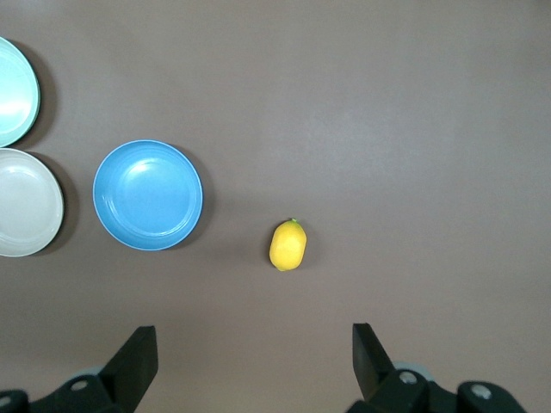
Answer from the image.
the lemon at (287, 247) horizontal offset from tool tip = Right by 3.2 cm
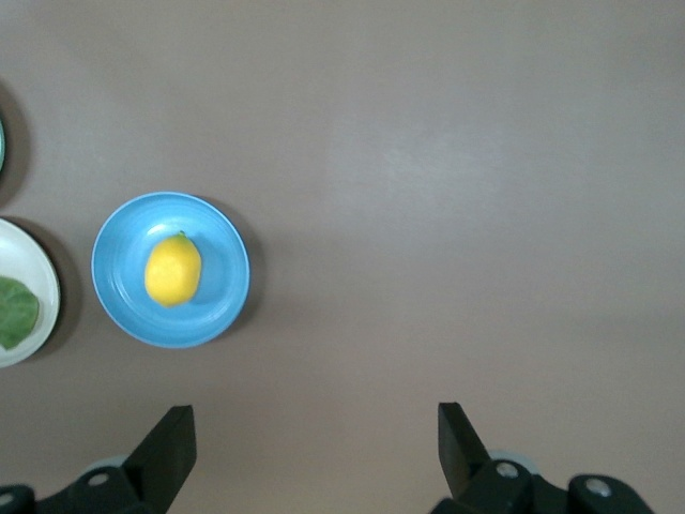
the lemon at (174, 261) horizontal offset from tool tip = Left by 18.9 cm
